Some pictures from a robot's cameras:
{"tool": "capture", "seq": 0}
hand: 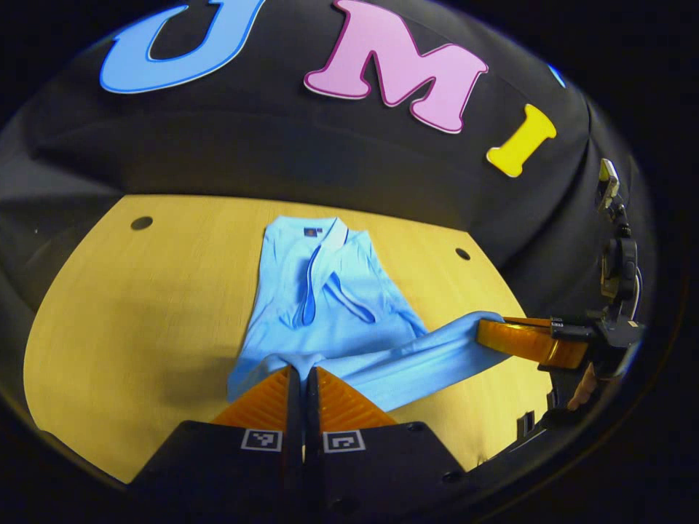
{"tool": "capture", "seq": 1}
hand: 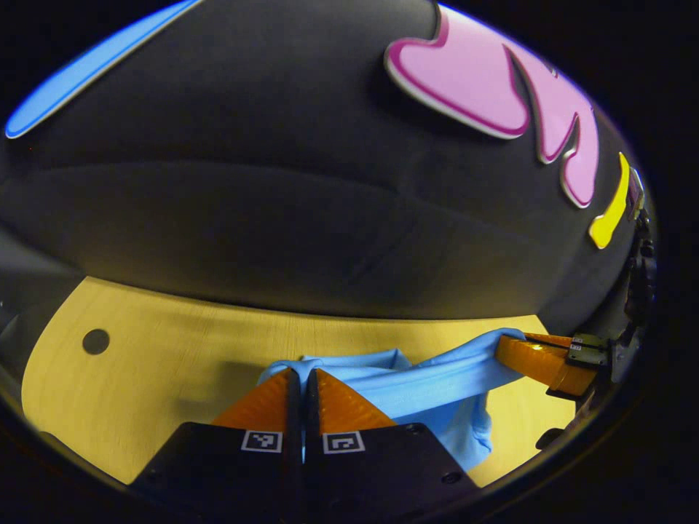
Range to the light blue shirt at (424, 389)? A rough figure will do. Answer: around 162 mm
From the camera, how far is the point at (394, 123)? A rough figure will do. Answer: around 115 mm
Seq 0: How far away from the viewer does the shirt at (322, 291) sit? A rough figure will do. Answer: around 370 mm
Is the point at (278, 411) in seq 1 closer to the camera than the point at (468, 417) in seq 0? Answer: yes
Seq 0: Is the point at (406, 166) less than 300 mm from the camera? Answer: no
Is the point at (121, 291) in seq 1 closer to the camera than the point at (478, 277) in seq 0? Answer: yes
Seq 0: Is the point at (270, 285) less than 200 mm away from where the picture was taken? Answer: no
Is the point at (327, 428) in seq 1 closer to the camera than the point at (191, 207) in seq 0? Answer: yes
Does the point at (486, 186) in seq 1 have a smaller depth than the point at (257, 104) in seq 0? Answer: yes
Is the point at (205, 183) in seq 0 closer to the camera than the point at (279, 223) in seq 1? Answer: no
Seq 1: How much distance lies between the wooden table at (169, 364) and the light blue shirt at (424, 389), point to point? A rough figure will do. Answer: around 277 mm
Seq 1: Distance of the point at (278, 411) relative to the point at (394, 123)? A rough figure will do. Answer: around 180 mm
